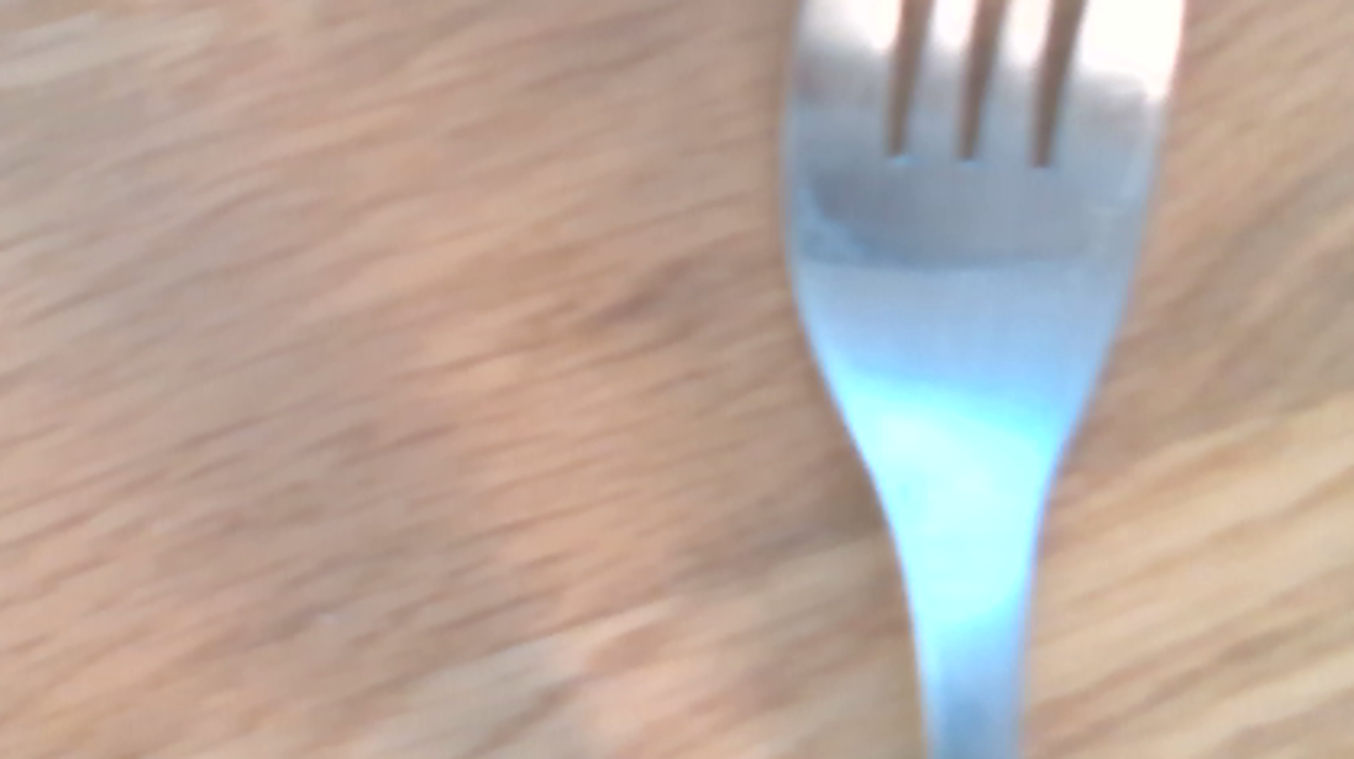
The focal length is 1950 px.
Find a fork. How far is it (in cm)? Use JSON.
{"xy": [961, 259], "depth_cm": 14.7}
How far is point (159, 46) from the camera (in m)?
0.15
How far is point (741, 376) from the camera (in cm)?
14.8
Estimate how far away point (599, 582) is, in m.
0.15
